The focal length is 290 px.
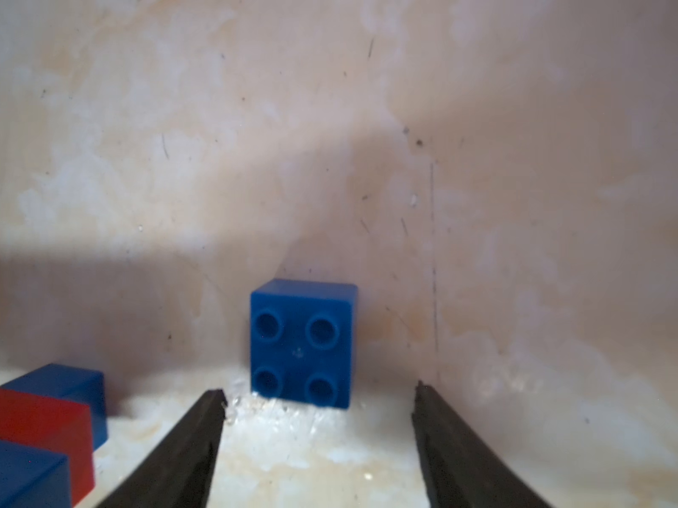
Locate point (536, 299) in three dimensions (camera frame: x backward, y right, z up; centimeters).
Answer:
(-9.8, 6.3, -1.4)

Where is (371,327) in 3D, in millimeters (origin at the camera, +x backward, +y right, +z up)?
(-106, 11, -25)

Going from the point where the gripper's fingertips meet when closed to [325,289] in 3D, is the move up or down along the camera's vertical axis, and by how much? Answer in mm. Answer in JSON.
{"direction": "up", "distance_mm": 38}

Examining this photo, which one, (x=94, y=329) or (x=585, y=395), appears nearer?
(x=585, y=395)

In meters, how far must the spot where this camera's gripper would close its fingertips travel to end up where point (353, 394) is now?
0.018

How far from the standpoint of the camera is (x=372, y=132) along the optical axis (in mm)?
99

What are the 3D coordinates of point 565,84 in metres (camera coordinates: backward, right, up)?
(-0.091, 0.067, 0.047)

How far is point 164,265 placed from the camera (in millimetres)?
114

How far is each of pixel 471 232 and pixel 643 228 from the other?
47mm

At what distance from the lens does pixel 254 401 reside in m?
0.115

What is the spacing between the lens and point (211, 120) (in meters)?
0.105

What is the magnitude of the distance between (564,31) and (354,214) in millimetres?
79

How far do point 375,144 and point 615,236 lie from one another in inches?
3.03

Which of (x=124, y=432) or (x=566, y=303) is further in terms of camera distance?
(x=124, y=432)

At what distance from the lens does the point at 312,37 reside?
0.321 ft

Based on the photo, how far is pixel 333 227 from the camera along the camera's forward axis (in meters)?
0.104

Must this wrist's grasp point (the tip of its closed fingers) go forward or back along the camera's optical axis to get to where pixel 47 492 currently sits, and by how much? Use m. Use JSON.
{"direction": "back", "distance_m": 0.019}

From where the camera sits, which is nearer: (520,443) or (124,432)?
(520,443)

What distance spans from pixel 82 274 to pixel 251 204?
0.290 ft

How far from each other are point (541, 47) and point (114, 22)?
0.155 metres

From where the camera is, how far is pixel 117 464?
127 mm

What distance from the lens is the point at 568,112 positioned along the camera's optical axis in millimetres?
92

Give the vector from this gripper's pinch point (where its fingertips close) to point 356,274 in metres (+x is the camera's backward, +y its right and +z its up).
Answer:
(-0.009, 0.014, 0.043)

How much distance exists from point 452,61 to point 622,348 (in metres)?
0.099

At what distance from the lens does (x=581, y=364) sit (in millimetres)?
98
